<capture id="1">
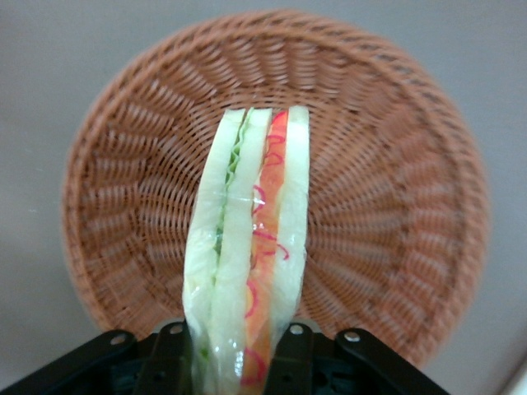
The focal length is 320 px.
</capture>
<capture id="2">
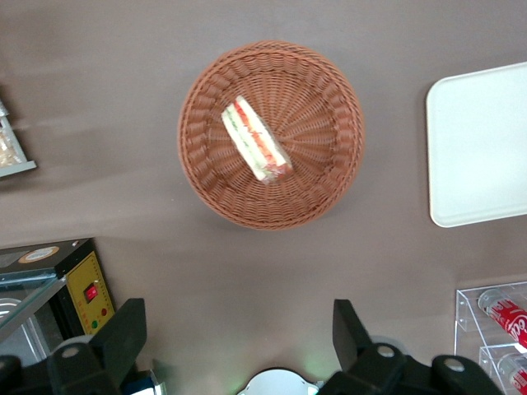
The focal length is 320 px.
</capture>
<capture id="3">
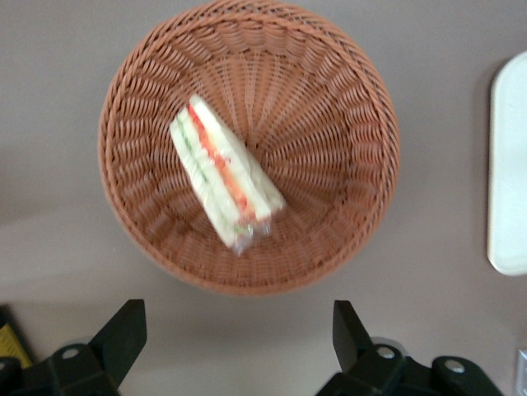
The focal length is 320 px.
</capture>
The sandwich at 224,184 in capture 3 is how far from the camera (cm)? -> 27 centimetres.
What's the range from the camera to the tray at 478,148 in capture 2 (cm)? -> 55 centimetres.
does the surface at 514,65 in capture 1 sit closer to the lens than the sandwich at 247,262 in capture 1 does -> No.
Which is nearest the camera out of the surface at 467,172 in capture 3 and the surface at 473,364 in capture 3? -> The surface at 473,364 in capture 3.
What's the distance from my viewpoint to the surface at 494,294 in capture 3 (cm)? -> 43 centimetres.
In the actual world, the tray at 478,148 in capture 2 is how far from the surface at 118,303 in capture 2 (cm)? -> 75 centimetres.
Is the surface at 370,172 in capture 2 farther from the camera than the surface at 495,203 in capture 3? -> Yes.
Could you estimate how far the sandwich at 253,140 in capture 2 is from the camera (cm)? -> 46 centimetres.
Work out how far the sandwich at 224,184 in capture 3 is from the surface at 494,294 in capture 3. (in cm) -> 41 centimetres.
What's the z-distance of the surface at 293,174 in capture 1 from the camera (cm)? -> 15 centimetres.
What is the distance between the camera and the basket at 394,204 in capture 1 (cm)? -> 25 centimetres.
